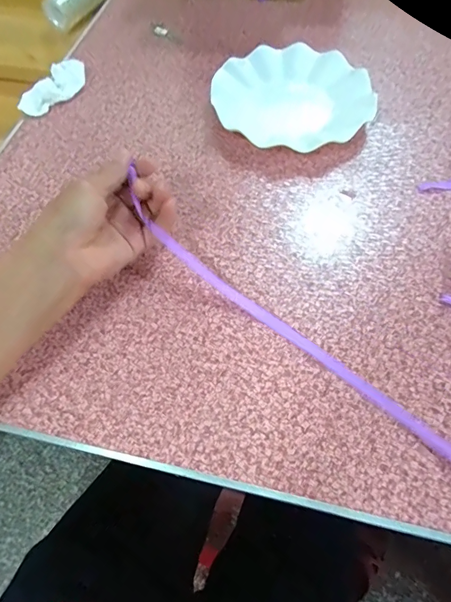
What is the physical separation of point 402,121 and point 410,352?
29.4 centimetres

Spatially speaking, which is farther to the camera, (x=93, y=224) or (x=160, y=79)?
(x=160, y=79)

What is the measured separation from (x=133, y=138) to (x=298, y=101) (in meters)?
0.197

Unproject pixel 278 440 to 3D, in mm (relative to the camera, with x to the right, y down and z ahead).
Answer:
(39, 104, 293)

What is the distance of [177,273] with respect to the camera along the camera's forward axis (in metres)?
0.369

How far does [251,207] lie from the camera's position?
0.405 m

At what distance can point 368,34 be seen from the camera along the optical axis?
0.551 meters

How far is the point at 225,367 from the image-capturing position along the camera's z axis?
32.3 cm

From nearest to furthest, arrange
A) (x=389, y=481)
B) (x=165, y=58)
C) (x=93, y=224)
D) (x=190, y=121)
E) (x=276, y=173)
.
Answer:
1. (x=389, y=481)
2. (x=93, y=224)
3. (x=276, y=173)
4. (x=190, y=121)
5. (x=165, y=58)

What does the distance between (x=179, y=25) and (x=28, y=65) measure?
0.766 feet

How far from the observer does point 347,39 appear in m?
0.545

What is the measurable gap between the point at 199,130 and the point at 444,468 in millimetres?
413

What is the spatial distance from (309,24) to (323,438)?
0.569 metres

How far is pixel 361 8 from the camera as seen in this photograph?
58.6 centimetres

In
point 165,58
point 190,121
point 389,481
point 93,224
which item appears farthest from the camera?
point 165,58

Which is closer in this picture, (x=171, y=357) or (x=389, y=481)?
(x=389, y=481)

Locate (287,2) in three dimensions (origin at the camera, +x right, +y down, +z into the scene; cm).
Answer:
(9.4, -44.8, 59.2)

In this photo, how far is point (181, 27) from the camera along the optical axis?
22.20 inches

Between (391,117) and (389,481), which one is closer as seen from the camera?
(389,481)

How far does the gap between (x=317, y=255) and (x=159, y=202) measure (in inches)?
6.08

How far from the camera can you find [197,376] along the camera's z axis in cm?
32.0

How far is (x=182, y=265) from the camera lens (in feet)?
1.220

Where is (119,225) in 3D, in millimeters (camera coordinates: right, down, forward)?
(-94, -67, 352)
